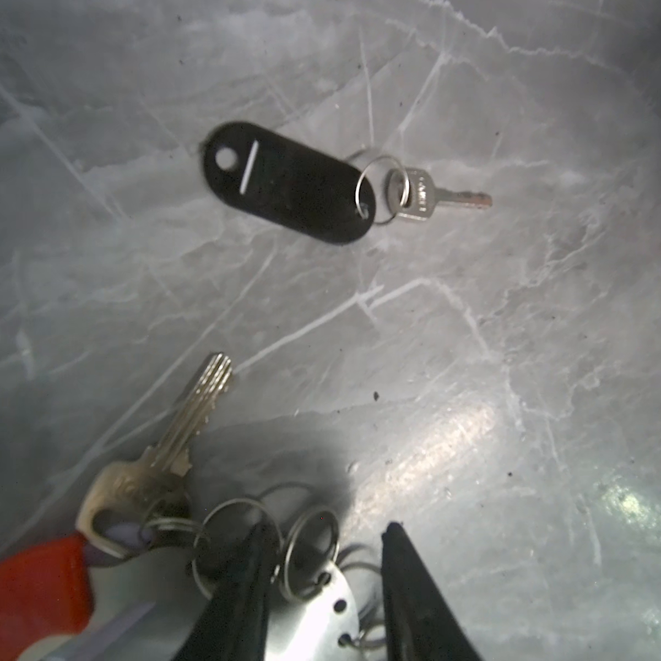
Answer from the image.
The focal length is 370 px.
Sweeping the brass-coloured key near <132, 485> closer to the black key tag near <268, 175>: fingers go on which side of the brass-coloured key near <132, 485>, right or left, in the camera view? left
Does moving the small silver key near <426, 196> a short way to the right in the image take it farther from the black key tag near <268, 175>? yes
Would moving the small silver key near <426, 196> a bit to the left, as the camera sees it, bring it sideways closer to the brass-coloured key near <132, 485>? yes
